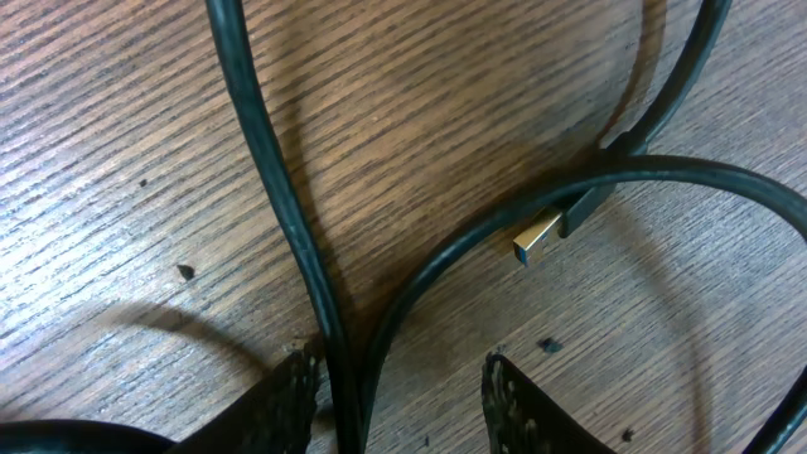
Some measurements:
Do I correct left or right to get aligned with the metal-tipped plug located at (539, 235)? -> right
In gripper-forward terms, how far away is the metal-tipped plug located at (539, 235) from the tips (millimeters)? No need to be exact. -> 20
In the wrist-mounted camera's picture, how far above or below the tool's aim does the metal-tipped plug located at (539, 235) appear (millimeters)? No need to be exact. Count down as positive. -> -26
